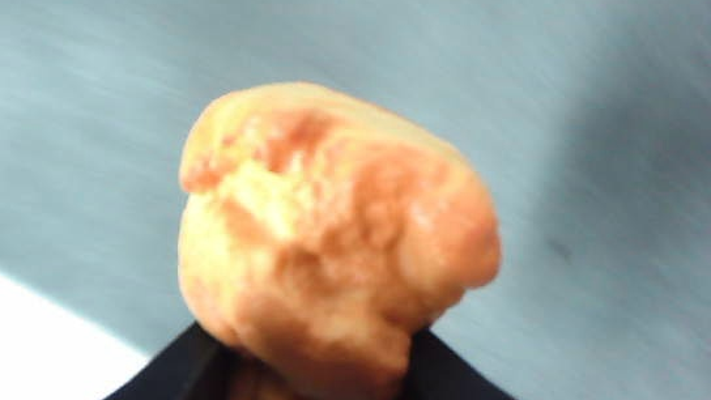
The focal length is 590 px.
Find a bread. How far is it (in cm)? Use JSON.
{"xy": [332, 237], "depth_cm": 8.0}
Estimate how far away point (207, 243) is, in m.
0.09
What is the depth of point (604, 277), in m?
0.24
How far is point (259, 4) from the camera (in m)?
0.33
